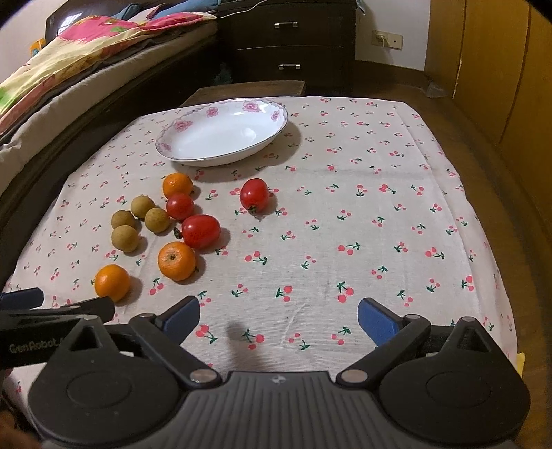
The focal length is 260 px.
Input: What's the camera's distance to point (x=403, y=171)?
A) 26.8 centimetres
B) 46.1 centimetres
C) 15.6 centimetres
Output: A
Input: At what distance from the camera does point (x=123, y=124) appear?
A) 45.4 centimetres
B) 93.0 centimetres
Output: A
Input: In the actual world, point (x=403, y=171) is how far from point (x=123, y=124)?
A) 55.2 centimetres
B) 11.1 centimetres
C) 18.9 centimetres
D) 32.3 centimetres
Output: A
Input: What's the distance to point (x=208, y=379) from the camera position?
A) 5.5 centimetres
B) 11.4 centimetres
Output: A
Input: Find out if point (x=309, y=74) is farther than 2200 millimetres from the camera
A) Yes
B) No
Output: B
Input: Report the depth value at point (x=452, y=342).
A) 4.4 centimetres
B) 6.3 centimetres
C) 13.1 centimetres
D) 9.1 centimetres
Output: B
